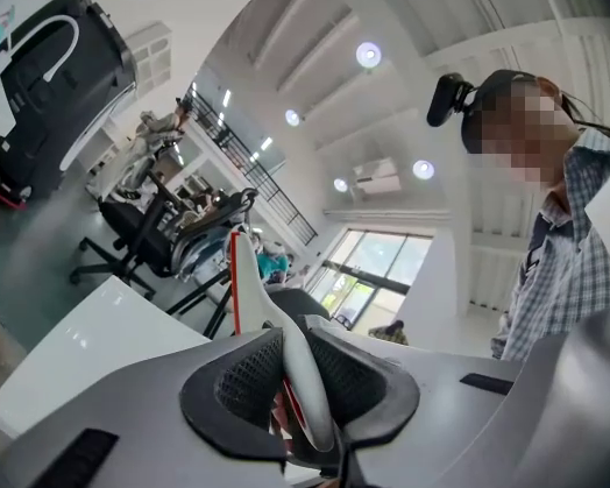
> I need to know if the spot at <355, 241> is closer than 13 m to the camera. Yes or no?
yes
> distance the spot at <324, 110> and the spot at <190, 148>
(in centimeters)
A string stretched from the spot at <324, 110> to the spot at <190, 148> would measure 477.5 cm.
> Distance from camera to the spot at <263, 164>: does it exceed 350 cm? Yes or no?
yes
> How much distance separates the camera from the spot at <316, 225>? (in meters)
From the viewpoint of this photo, the spot at <316, 225> is 7.306 m away.
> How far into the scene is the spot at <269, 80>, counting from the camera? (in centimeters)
The spot at <269, 80> sits 517.1 cm from the camera.
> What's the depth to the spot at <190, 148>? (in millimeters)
The depth of the spot at <190, 148> is 4837 mm.
